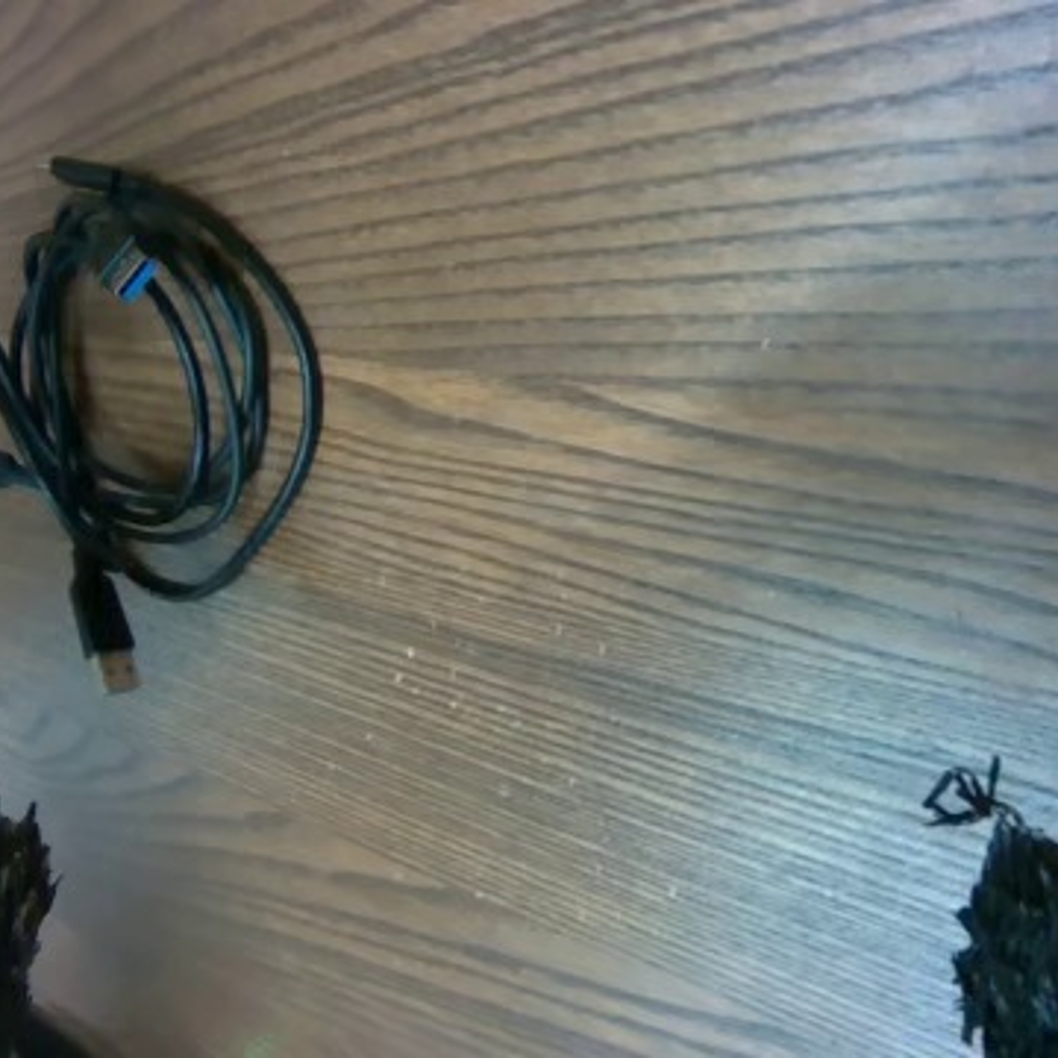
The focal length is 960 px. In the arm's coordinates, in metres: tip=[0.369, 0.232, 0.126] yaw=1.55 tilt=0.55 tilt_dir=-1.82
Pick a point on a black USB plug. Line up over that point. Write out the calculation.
Black USB plug: at (104, 630)
Spot straight below the gripper: (837, 525)
Gap right in the picture ≈ -0.209 m
Gap up in the picture ≈ -0.059 m
Picture right, in the arm's axes = (cos(yaw), sin(yaw)) = (cos(1.55), sin(1.55)) = (0.021, 1.000)
Picture up, in the arm's axes = (-sin(yaw), cos(yaw)) = (-1.000, 0.021)
Move = gap right × picture right + gap up × picture up = -0.209 × (0.021, 1.000) + (-0.059) × (-1.000, 0.021) = (0.055, -0.210) m
Goal = tip + move = (0.369, 0.232) + (0.055, -0.210) = (0.424, 0.022) m
Distance to move = √(0.055² + (-0.210)²) = 0.217 m
Already lined up (within 0.02 m)? 0.217 ≥ 0.02, so no
